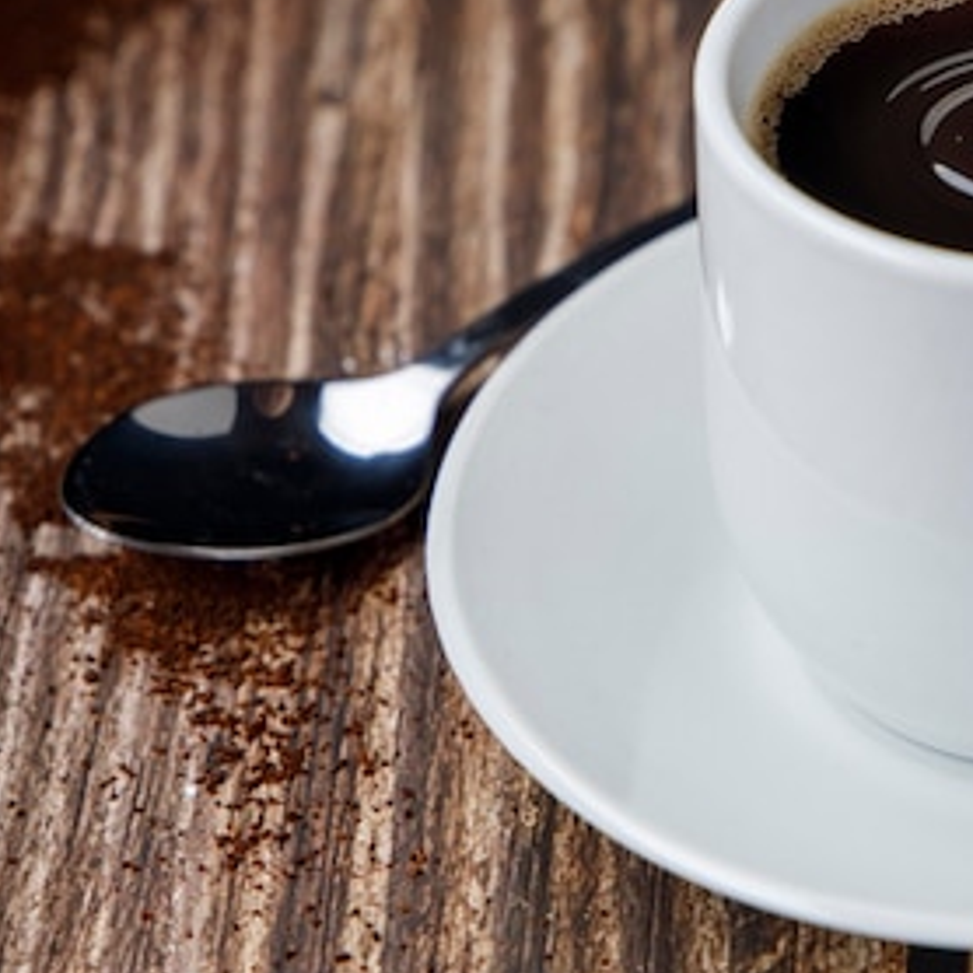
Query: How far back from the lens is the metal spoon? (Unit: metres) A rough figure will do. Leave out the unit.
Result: 0.52
